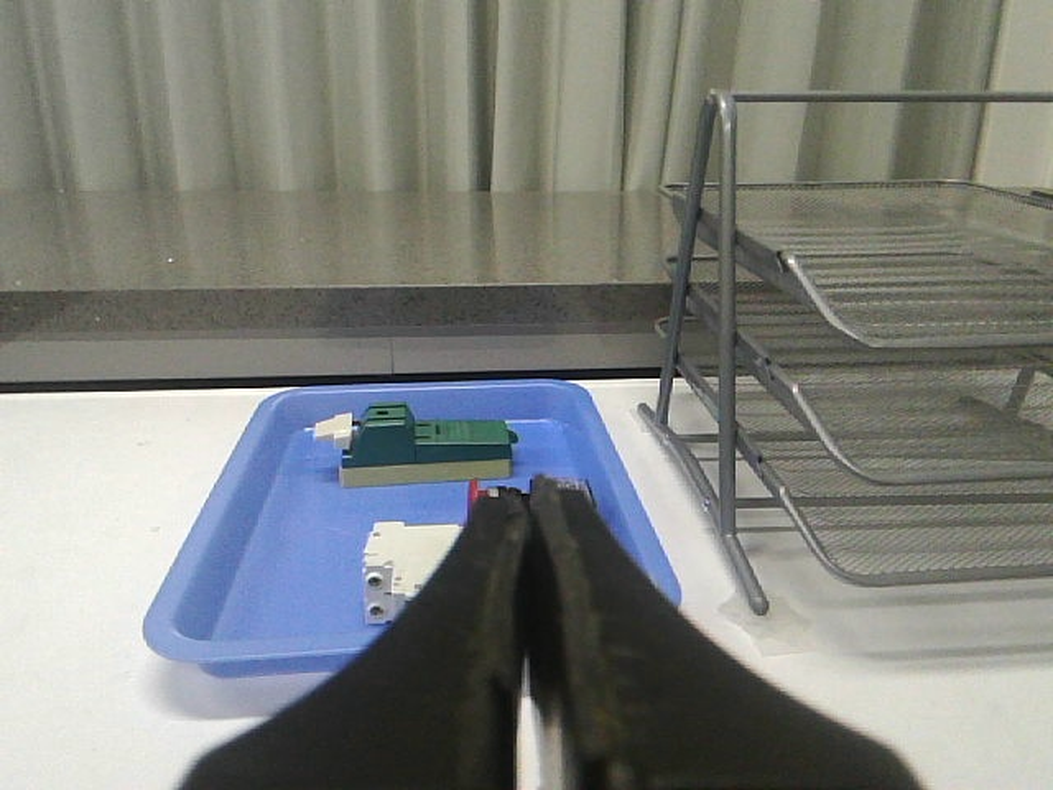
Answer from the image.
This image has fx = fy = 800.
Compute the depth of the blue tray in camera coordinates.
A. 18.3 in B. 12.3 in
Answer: A
